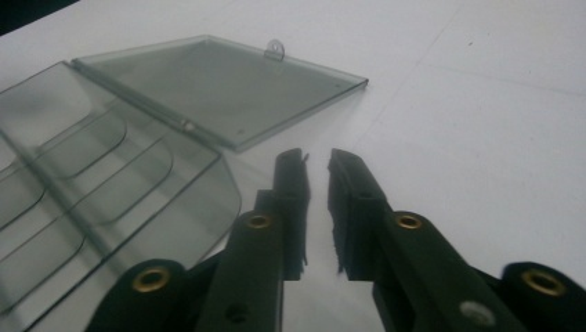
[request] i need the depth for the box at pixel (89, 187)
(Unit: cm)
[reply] Roughly 19.1cm
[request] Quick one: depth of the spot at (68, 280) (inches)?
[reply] Roughly 5.9in
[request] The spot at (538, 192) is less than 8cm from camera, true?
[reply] Nope
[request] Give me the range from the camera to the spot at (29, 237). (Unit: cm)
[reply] Roughly 17.2cm
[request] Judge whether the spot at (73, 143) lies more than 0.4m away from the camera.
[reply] Nope
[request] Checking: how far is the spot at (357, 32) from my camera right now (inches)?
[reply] Roughly 10.6in
